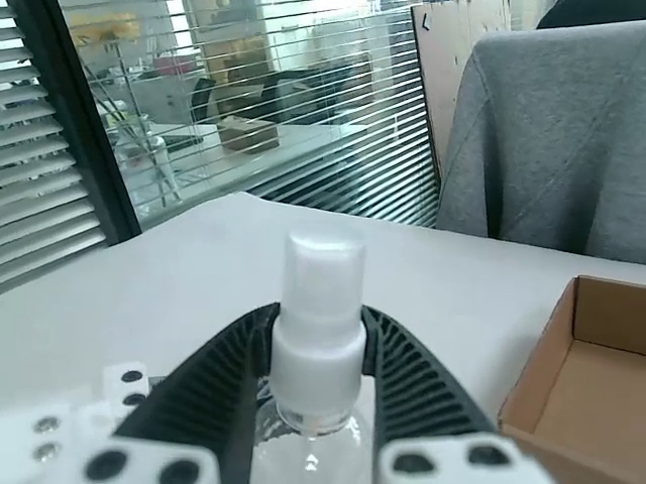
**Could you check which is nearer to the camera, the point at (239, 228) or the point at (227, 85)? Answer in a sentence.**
Of the point at (239, 228) and the point at (227, 85), the shallower in depth is the point at (239, 228).

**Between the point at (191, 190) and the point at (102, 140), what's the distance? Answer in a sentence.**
Measured in 3D, the distance from the point at (191, 190) to the point at (102, 140) is 7.0 in.

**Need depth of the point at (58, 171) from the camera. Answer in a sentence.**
The distance between the lens and the point at (58, 171) is 24.0 in.

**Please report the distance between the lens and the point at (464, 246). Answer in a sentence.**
Along the camera's viewing axis, the point at (464, 246) is 18.5 in out.

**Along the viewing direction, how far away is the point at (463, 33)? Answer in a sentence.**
The distance from the camera to the point at (463, 33) is 43.2 in.

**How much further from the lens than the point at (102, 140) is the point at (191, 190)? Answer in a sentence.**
The depth gap between the point at (102, 140) and the farther point at (191, 190) is 6.1 in.

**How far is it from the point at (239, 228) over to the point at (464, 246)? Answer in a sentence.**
The vector from the point at (239, 228) to the point at (464, 246) has a length of 11.7 in.

